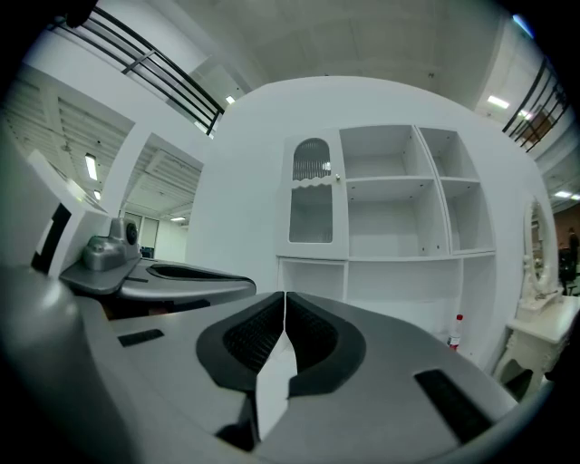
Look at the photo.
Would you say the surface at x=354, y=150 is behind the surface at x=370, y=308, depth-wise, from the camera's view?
Yes
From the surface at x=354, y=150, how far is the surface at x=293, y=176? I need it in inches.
About 17.6 inches
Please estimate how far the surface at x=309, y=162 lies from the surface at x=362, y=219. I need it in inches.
About 16.3 inches
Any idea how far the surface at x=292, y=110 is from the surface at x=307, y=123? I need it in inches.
About 12.9 inches
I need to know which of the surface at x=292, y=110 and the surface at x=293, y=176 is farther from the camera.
The surface at x=292, y=110
